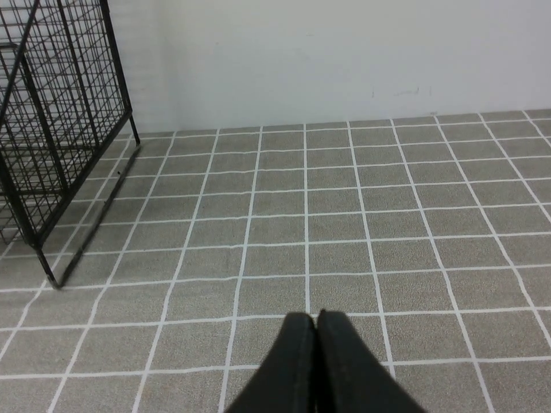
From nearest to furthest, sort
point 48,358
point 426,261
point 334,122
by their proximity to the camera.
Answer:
point 48,358 → point 426,261 → point 334,122

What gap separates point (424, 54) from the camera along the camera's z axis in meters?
0.541

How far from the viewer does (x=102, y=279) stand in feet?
1.304

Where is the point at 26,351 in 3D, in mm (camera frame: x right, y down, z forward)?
(-161, 94, 344)

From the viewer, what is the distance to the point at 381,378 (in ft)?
0.276

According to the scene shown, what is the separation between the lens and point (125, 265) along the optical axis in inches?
16.14

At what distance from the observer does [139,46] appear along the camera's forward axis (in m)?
0.553

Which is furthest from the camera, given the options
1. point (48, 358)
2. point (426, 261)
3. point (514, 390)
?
point (426, 261)

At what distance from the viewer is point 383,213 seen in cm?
43.7

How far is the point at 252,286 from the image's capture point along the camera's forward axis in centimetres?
37.6

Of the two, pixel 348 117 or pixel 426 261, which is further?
pixel 348 117

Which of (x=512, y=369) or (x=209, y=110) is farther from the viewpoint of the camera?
(x=209, y=110)

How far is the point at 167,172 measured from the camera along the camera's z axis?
0.525 meters

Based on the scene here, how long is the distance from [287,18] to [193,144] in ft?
0.541

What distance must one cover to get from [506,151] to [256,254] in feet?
0.900

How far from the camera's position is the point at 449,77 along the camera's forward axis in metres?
0.554

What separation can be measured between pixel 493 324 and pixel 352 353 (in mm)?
270

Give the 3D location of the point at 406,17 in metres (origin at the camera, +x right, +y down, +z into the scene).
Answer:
(0.130, -0.189, 0.520)

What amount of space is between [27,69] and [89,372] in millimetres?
212

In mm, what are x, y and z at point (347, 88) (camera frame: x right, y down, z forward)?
(79, -129, 568)

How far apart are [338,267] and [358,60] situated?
26.1 centimetres

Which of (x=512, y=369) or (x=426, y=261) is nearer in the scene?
(x=512, y=369)

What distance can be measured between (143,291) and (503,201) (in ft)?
0.987
